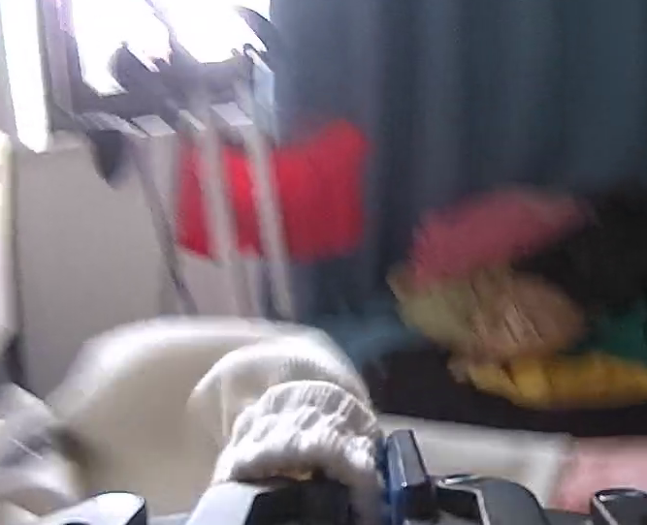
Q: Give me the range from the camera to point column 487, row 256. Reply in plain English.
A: Relative to the camera, point column 487, row 256 sits at a depth of 1.32 metres.
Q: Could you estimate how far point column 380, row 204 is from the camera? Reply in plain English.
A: In camera coordinates, point column 380, row 204 has a depth of 1.47 metres.
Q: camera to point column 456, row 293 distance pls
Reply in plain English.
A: In camera coordinates, point column 456, row 293 has a depth of 1.23 metres.
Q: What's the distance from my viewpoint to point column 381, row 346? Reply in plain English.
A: The distance between the camera and point column 381, row 346 comes out to 1.25 metres.
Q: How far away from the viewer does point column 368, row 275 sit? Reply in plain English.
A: The camera sees point column 368, row 275 at a depth of 1.43 metres.
